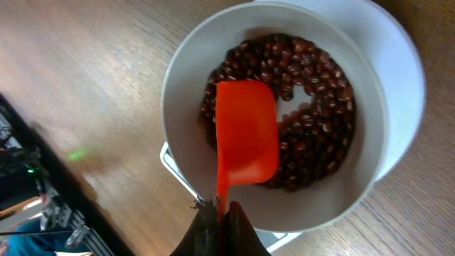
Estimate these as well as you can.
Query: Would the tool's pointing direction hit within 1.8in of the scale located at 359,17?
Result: No.
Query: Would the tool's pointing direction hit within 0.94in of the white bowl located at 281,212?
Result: No.
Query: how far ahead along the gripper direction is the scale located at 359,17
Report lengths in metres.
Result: About 0.067m.
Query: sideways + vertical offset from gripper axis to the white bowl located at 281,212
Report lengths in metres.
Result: 0.034m to the right, then 0.033m down.
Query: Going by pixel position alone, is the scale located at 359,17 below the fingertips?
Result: No.
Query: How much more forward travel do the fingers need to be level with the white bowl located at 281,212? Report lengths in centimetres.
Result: About 3.3cm.
